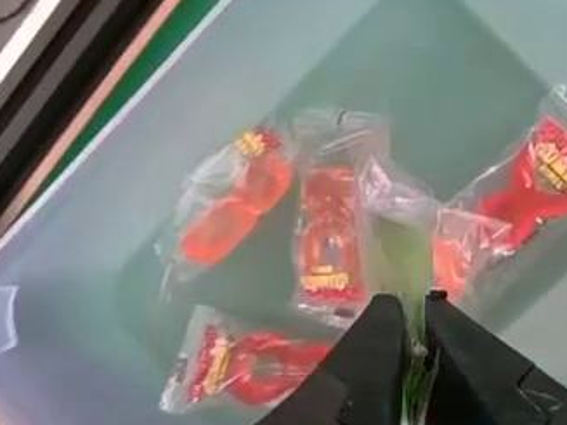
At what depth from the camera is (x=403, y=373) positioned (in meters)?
0.077

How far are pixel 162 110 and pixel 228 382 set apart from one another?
0.097 m

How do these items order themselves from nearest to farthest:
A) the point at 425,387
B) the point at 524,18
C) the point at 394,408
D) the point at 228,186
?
the point at 394,408, the point at 425,387, the point at 524,18, the point at 228,186

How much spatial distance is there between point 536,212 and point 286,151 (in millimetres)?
87

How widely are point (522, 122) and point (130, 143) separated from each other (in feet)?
0.406

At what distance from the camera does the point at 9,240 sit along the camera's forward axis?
15.7 centimetres

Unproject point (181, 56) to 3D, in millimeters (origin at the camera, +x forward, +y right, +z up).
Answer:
(145, -25, 39)

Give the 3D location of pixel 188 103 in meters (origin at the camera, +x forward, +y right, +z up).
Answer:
(0.168, -0.027, 0.032)

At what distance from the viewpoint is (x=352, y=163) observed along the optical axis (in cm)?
18.9

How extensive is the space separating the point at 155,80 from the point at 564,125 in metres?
0.127

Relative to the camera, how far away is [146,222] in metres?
0.205

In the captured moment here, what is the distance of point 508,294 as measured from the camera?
18.1 centimetres

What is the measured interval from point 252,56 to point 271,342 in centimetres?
9.6

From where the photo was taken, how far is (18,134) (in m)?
0.222

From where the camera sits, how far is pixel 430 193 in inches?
7.34

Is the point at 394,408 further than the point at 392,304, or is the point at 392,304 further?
the point at 392,304

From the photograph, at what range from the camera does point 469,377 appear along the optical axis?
0.226 feet

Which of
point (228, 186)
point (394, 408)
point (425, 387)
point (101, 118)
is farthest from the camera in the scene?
point (101, 118)

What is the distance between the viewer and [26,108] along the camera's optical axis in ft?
0.724

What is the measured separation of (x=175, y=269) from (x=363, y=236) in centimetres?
7.3

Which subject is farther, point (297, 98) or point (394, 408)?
point (297, 98)

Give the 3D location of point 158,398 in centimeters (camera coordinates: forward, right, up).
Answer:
(21.1, -4.5, -6.8)

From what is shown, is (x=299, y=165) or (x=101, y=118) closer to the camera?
(x=299, y=165)
